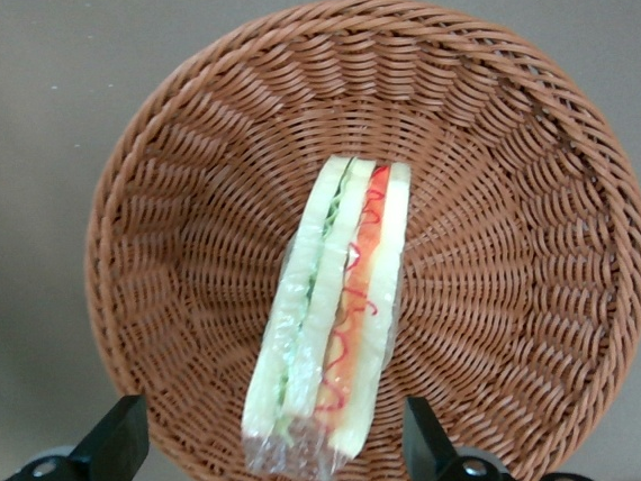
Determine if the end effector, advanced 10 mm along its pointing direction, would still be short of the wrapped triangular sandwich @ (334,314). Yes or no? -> Yes
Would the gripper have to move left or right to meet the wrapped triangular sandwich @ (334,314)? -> Right
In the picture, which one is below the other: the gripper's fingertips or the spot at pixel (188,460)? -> The spot at pixel (188,460)
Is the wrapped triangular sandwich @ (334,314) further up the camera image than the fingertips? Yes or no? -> Yes
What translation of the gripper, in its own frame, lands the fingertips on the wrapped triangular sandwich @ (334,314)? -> Right 22 mm, up 26 mm, forward 29 mm
